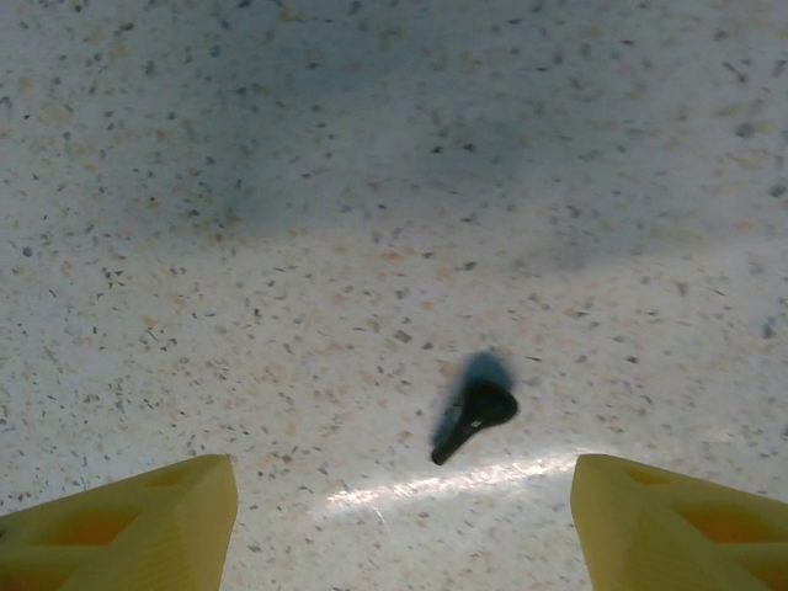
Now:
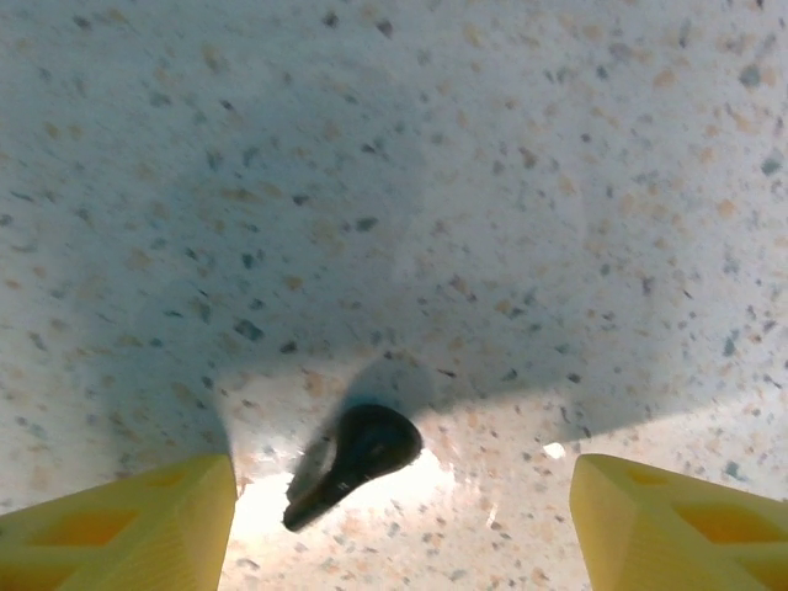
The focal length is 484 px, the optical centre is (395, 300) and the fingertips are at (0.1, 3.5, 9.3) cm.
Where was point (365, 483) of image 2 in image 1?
[482, 431]
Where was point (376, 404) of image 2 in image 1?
[487, 380]
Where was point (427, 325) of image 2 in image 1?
[517, 327]
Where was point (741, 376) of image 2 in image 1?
[784, 353]
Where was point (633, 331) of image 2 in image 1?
[676, 323]
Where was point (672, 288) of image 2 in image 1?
[705, 289]
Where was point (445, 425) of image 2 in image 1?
[536, 394]
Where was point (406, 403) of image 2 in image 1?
[507, 379]
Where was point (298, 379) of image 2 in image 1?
[435, 366]
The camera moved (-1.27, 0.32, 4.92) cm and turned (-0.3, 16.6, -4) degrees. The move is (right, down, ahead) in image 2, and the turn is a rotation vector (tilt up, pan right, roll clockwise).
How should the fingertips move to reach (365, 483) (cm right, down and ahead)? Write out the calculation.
Match in image 1: (482, 431)
Lens distortion: small
Corrected for the turn = (482, 431) rotated by (0.3, -16.6, 4) degrees = (332, 428)
Parallax in y = 428 - 483 = -55 px
Pixels from centre = 428 - 300 = 128 px
Depth = (focal length × move down - pixels from centre × move ahead) / parallax = (484 × 0.32 - 128 × 4.92) / (-55) = (154.88 - 629.76) / (-55) = -474.88 / (-55) = 8.6 cm
Right of the camera = (x - centre x) × depth / focal length = (365 - 395) × 8.6 / 484 = -0.5 cm
Down from the camera = (y - centre y) × depth / focal length = (483 - 300) × 8.6 / 484 = 3.3 cm
Offset = (right, down, depth) - fingertips = (-0.5, 3.3, 8.6) - (0.1, 3.5, 9.3) = (-0.6, -0.2, -0.7) cm
Between the fingers? yes
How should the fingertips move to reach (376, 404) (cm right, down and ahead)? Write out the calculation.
Match in image 1: (487, 380)
Lens distortion: small
Corrected for the turn = (487, 380) rotated by (0.3, -16.6, 4) degrees = (340, 378)
Parallax in x = 340 - 376 = -36 px
Pixels from centre = 340 - 395 = -55 px
Depth = (focal length × move right - pixels from centre × move ahead) / parallax = (484 × (-1.27) - (-55) × 4.92) / (-36) = (-614.68 - (-270.6)) / (-36) = -344.08 / (-36) = 9.6 cm
Right of the camera = (x - centre x) × depth / focal length = (376 - 395) × 9.6 / 484 = -0.4 cm
Down from the camera = (y - centre y) × depth / focal length = (404 - 300) × 9.6 / 484 = 2.1 cm
Offset = (right, down, depth) - fingertips = (-0.4, 2.1, 9.6) - (0.1, 3.5, 9.3) = (-0.5, -1.4, 0.3) cm
Between the fingers? maybe
